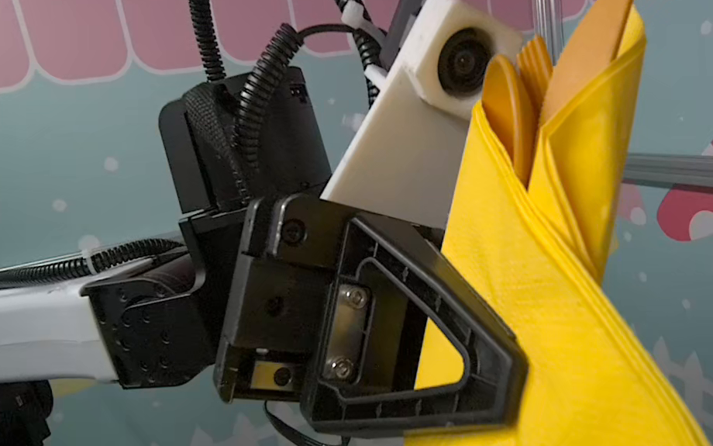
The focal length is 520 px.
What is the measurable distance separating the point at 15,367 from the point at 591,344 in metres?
0.353

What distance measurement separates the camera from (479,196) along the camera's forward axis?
12.8 cm

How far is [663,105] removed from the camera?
667mm

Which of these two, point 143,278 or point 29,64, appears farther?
point 29,64

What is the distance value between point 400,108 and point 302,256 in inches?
2.21

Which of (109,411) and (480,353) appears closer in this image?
(480,353)

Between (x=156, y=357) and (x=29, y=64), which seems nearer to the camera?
(x=156, y=357)

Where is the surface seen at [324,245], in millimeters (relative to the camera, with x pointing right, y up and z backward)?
(-9, -7, -168)

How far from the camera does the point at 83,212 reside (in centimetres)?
73.1

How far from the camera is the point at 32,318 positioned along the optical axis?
0.323m

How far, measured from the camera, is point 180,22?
0.732 meters

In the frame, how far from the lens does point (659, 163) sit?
658 mm

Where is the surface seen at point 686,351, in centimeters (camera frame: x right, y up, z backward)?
(49.1, -17.9, -70.1)

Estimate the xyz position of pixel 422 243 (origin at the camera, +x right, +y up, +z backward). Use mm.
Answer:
(20, -6, -153)

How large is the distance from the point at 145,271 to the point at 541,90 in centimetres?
24.9

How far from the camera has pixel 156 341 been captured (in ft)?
0.898

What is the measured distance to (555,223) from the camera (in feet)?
0.343

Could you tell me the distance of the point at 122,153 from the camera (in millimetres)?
733

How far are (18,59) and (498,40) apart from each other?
0.695 meters

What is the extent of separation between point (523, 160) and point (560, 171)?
0.45 inches

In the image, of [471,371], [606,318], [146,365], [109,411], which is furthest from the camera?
[109,411]

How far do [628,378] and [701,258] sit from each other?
27.98 inches

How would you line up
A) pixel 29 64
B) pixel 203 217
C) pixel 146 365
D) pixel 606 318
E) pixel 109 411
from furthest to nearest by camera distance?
1. pixel 109 411
2. pixel 29 64
3. pixel 146 365
4. pixel 203 217
5. pixel 606 318
